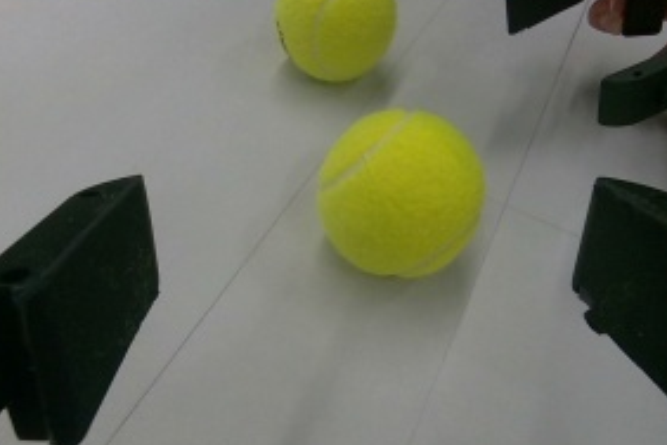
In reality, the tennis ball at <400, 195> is 6.1 cm wide.
